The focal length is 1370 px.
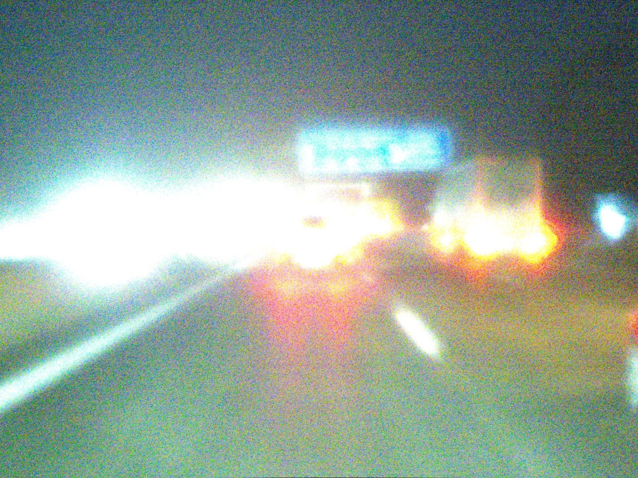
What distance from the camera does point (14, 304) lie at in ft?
53.0

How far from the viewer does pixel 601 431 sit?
9.64 meters

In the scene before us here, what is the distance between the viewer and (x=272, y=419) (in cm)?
1029

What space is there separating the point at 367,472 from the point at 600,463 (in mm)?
1455

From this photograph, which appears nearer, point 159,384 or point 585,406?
point 585,406

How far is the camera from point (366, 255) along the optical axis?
33036 millimetres

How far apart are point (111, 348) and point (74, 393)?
4.41 m

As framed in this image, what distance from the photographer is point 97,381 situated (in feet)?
41.5

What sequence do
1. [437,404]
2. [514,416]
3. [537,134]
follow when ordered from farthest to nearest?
[537,134], [437,404], [514,416]

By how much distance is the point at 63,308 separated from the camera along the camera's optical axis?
61.3ft

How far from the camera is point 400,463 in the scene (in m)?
8.53

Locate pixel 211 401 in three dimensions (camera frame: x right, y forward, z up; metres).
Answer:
(-0.89, 11.33, -1.34)

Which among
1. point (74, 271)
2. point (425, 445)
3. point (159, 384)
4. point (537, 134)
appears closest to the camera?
point (425, 445)

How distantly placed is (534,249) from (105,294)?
3100cm

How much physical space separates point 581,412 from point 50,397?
435 cm

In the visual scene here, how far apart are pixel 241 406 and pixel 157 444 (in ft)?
6.19

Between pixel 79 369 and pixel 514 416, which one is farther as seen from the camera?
pixel 79 369

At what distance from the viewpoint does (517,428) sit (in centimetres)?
1004

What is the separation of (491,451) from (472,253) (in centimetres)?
4257

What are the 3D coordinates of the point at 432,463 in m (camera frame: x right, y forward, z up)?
(0.71, 8.53, -1.40)

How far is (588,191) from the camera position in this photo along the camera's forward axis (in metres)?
50.8

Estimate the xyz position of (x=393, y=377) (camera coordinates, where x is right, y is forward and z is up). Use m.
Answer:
(0.71, 12.98, -1.31)
